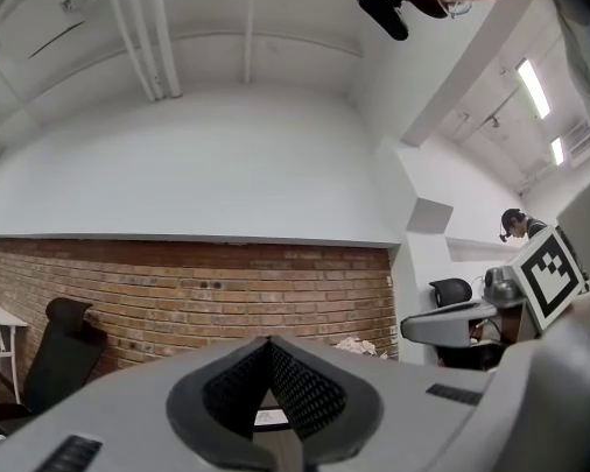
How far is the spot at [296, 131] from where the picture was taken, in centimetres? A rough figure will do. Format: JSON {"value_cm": 123}
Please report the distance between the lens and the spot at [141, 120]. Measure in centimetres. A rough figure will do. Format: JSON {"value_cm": 99}
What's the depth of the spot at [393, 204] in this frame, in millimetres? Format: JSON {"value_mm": 1106}
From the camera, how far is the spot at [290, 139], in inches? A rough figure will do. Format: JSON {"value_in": 46}
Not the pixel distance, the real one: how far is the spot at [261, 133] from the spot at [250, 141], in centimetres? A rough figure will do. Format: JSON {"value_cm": 13}
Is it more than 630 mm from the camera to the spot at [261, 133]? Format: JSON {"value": true}
